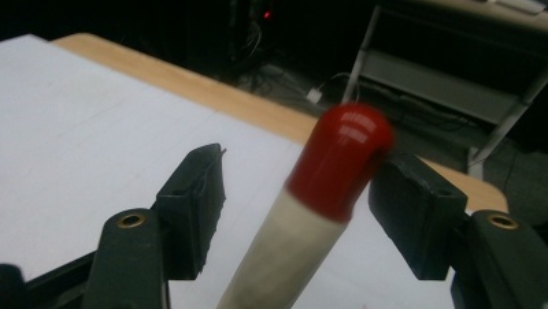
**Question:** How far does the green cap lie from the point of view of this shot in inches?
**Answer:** no green cap in this image

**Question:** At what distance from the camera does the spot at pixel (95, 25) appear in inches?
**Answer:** 47.3

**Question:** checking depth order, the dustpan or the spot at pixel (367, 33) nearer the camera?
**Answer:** not in view

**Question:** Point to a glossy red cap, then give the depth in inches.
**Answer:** (343, 157), 3.1 in

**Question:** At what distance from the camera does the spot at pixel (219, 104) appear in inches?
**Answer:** 18.4

